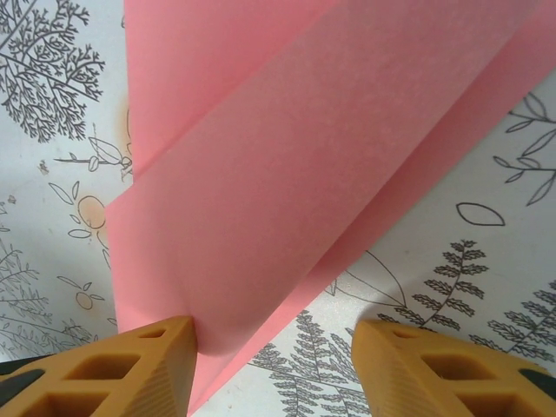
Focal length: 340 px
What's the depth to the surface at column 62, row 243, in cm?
12.3
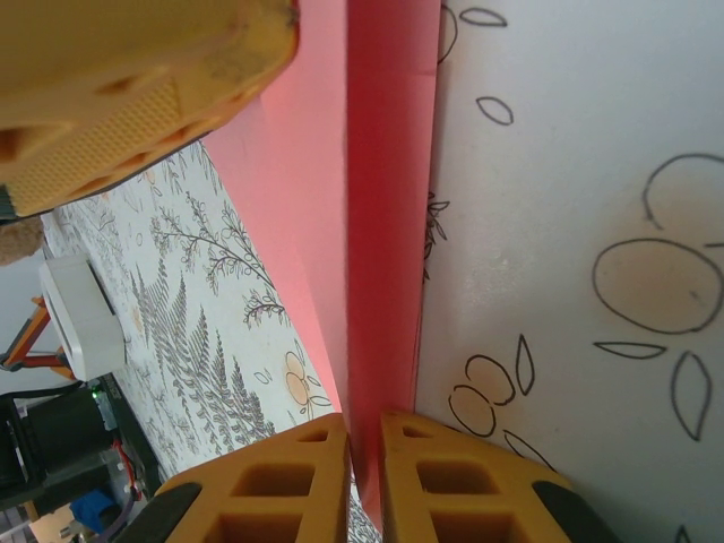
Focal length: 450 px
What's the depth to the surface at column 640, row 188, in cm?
4.8
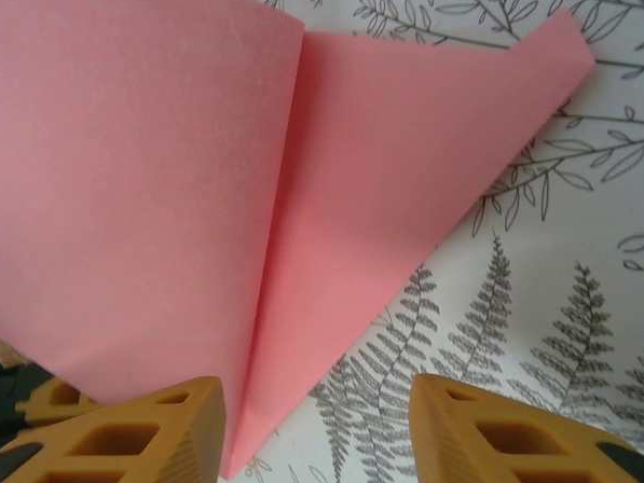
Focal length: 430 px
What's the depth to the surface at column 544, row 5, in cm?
8.5
